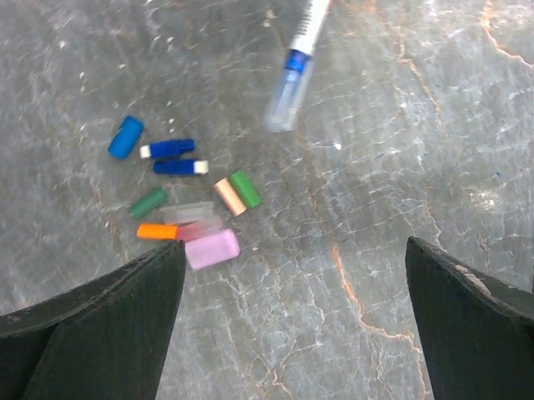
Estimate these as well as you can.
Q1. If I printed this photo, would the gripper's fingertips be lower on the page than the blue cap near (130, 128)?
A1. Yes.

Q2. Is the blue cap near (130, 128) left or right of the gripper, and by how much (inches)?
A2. 4.9 inches left, more or less.

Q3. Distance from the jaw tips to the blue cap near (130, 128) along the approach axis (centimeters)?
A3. Approx. 14.6 centimeters.

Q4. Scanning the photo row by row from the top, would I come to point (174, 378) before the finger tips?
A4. No.

